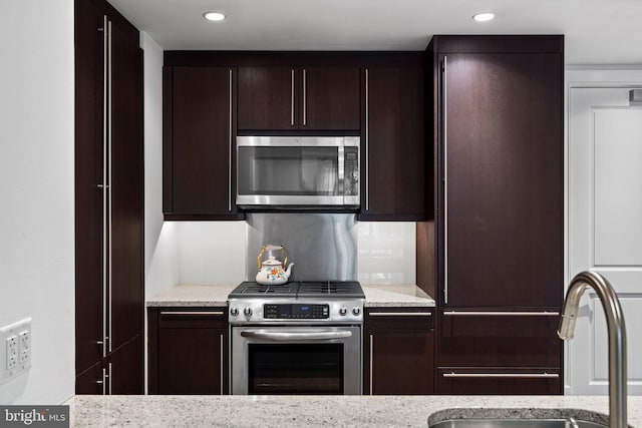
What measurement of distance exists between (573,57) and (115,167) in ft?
9.31

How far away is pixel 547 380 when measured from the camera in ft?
9.50

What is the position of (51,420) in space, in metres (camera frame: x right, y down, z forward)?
(-0.63, 0.48, 1.23)

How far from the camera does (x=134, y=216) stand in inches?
107

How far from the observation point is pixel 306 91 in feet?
10.5

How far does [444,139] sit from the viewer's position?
289 centimetres

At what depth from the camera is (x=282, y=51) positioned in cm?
321

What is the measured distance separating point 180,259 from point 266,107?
1.19 m

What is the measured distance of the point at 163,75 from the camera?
3191 millimetres

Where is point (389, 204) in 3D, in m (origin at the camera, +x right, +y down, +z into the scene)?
(0.42, -0.06, 3.22)

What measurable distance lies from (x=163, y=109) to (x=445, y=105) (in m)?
1.67

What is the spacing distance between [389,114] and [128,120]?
149 cm

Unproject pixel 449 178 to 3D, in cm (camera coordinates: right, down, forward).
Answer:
(71, -19, 289)

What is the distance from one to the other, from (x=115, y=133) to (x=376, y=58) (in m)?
1.61

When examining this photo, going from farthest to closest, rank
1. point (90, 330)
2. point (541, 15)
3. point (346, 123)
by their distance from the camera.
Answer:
point (346, 123) → point (541, 15) → point (90, 330)

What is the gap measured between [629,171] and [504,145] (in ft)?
4.21

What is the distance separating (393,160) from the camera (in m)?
3.20

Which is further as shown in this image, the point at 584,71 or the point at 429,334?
the point at 584,71

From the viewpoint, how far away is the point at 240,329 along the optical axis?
2930 millimetres

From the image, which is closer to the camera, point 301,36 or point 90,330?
point 90,330

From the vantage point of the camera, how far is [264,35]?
2.92 m

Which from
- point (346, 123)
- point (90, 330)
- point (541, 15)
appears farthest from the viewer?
point (346, 123)

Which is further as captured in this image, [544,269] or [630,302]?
[630,302]
